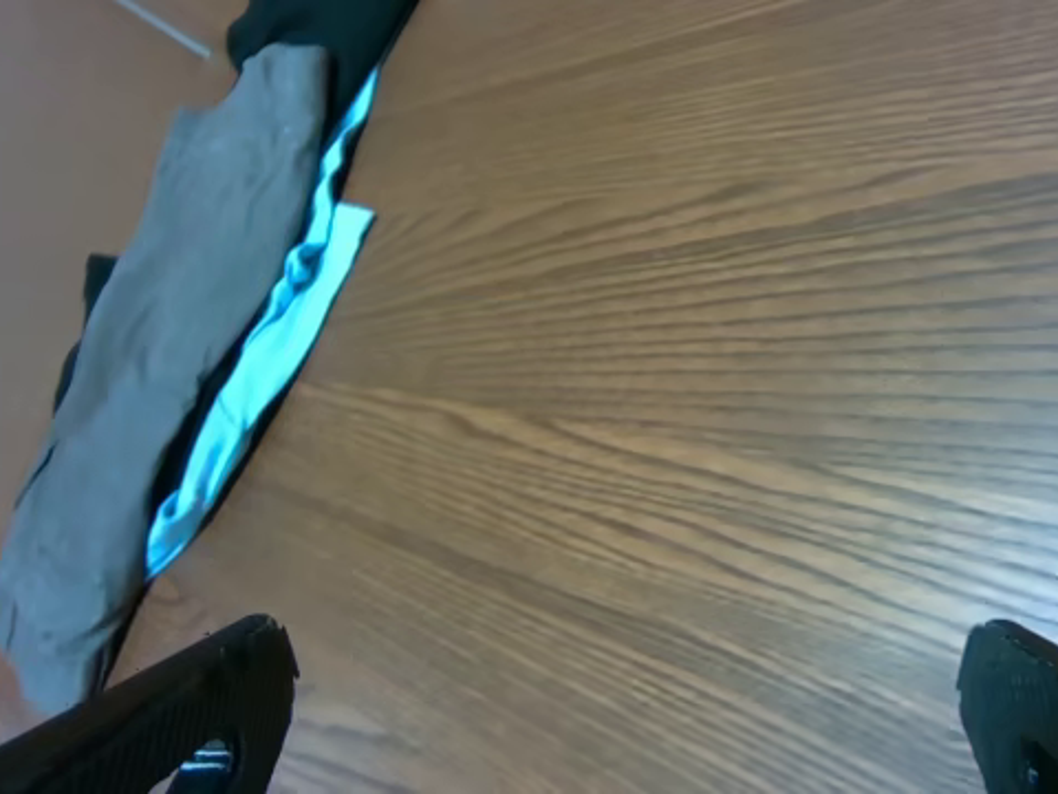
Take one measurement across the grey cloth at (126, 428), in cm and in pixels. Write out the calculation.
Physical size ≈ 53.6 cm
Edges: (18, 678), (292, 46)
Apparent size = √((292 − 18)² + (678 − 46)²) = 689 px
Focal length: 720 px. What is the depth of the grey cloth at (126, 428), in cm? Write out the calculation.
Distance from the camera = focal length × physical size ÷ apparent size = 720 × 53.6 ÷ 689 = 56.0 cm
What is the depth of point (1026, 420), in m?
0.23
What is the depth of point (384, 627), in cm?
36.5
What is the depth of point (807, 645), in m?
0.24
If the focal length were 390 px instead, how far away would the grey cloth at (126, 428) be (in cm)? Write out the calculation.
Distance from the camera = focal length × physical size ÷ apparent size = 390 × 53.6 ÷ 689 = 30.3 cm
